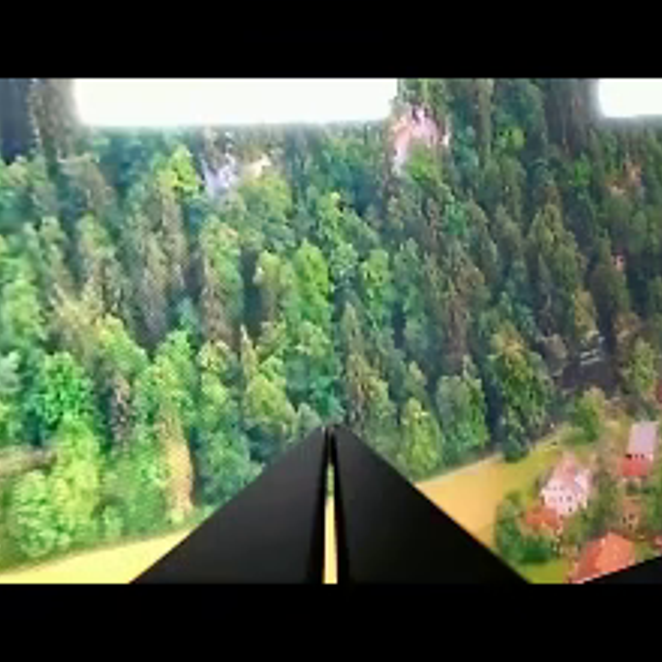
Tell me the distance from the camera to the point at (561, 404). 44.3 centimetres
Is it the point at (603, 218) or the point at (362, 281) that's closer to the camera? the point at (362, 281)
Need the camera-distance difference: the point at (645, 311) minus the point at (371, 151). 7.2 centimetres
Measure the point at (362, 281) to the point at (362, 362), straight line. 4.4 centimetres
